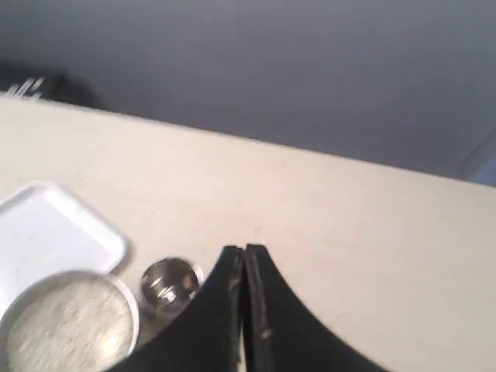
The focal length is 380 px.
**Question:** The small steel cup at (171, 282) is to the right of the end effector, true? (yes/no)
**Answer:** no

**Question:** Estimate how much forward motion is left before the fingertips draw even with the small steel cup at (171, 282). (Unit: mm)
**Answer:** roughly 251 millimetres

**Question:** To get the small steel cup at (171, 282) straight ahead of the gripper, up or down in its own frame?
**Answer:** down

